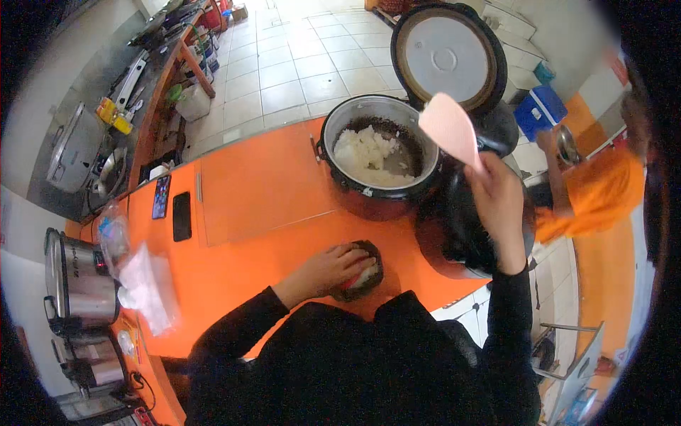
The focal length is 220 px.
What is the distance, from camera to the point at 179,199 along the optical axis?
63.3cm

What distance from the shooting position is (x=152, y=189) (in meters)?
0.651

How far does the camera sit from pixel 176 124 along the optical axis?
157.4cm

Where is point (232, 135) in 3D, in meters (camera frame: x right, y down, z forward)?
(-0.346, -0.279, 0.714)

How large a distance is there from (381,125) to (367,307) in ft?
1.482

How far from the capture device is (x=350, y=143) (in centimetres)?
51.9

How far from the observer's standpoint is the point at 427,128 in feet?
0.881

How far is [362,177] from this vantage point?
1.708 feet

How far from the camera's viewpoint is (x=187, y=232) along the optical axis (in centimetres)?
59.8

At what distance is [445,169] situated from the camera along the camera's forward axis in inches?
15.65

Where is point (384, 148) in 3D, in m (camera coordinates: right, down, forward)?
(0.145, -0.160, 0.521)

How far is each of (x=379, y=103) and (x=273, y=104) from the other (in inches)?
61.64

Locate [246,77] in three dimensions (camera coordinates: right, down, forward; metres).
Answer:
(-0.857, -1.438, 1.893)

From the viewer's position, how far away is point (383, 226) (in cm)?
47.4

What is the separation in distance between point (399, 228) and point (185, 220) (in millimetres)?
643
